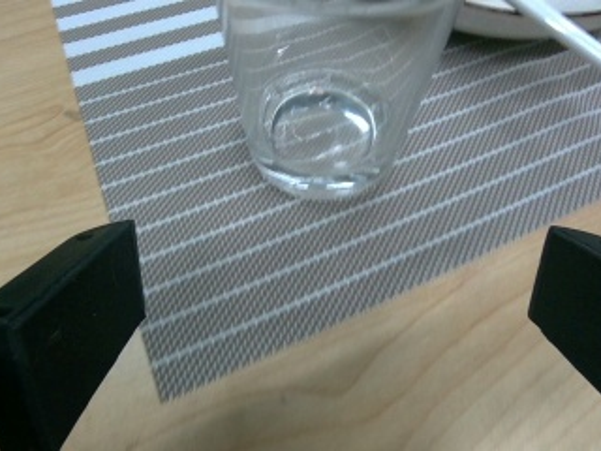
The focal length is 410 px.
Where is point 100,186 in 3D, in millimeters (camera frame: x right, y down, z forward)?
(-83, -16, 167)

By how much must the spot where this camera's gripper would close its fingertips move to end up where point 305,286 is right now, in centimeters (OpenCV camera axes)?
(-0.7, 1.4, 3.4)

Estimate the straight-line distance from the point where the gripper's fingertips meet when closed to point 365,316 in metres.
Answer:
0.040

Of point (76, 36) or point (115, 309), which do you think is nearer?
point (115, 309)

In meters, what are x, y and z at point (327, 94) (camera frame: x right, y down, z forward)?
(0.012, -0.060, 0.188)

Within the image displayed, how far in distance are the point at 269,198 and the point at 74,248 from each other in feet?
0.312

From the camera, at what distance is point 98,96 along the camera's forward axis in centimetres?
19.1

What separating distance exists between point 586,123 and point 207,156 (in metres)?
0.172

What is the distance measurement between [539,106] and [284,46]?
4.91 inches

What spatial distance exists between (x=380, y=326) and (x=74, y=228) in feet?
0.400

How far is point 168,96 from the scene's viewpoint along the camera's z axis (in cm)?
19.1

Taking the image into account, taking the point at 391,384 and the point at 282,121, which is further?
the point at 282,121

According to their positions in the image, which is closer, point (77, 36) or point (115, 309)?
point (115, 309)

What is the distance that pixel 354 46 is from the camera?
205 mm

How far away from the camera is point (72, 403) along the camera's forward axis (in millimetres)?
67

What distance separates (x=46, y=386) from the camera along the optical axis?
6.1cm

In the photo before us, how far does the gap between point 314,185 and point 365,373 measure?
0.072 meters

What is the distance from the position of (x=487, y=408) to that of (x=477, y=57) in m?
0.165

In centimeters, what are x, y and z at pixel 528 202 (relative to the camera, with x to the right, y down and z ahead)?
(9.3, -1.0, 16.5)

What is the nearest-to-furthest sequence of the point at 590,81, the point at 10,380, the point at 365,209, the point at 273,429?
1. the point at 10,380
2. the point at 273,429
3. the point at 365,209
4. the point at 590,81

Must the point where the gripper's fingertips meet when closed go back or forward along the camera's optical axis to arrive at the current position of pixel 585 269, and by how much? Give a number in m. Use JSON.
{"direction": "back", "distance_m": 0.034}

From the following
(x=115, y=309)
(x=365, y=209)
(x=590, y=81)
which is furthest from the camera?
(x=590, y=81)

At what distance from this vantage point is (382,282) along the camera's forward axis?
14.9cm

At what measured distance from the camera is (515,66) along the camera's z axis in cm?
20.2

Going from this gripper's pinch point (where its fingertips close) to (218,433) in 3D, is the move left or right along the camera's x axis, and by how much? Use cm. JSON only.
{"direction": "left", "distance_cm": 3.4}

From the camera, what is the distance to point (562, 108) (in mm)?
189

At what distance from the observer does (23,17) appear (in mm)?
218
